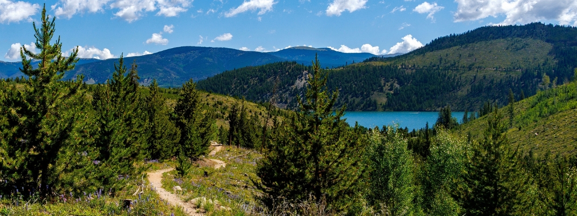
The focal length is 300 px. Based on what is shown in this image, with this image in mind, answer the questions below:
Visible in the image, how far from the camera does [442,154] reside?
3778 centimetres

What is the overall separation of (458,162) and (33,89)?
4089 centimetres

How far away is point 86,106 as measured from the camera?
1065 centimetres

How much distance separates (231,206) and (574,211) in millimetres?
29793

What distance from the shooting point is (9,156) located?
336 inches

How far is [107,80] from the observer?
56.2ft

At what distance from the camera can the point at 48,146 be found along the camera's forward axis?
29.9 ft

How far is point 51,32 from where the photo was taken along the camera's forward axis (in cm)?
991

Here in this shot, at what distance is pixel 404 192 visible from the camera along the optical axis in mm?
33062

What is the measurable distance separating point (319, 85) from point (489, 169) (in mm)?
19100

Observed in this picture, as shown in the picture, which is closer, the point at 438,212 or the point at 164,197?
the point at 164,197

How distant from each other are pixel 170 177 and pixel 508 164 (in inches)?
1106

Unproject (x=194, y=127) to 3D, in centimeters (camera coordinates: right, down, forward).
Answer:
(-1051, 221, 3331)

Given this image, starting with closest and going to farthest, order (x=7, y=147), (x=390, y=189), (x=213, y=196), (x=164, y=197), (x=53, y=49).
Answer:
(x=7, y=147) < (x=53, y=49) < (x=164, y=197) < (x=213, y=196) < (x=390, y=189)

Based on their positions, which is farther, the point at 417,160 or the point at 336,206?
the point at 417,160

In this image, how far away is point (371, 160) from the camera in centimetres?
3288

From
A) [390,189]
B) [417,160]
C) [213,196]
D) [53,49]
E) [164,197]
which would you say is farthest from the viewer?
[417,160]

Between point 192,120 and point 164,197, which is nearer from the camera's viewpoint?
point 164,197

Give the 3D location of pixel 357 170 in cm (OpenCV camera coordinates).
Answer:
(415, 376, 1775)

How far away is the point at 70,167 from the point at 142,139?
13595 mm

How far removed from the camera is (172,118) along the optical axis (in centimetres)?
3853

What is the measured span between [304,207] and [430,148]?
37.3 m

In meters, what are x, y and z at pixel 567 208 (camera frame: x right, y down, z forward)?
(23.30, 8.37, 24.81)
